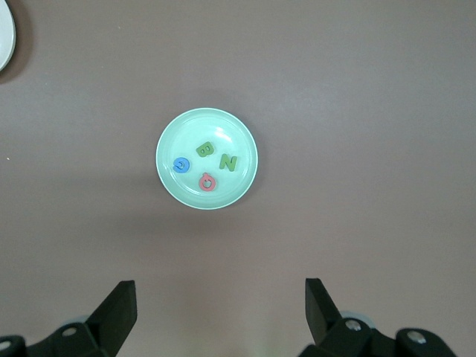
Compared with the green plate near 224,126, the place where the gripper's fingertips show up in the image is lower.
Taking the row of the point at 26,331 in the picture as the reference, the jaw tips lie above it.
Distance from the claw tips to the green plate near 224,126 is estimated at 43.9 centimetres.
